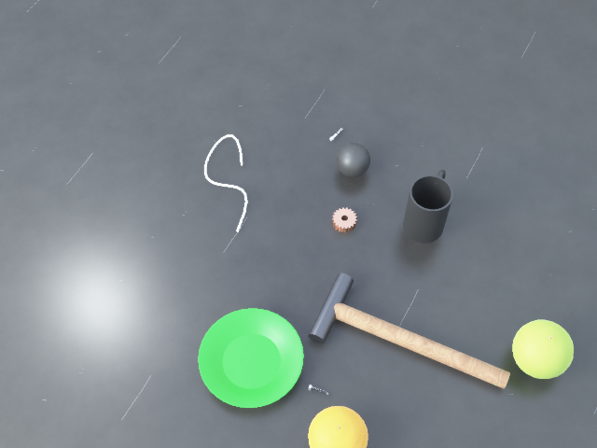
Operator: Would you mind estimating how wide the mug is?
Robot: 2.5 inches.
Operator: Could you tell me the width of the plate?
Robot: 5.9 inches.
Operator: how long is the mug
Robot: 4.4 inches.
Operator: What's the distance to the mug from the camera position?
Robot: 49.8 inches.
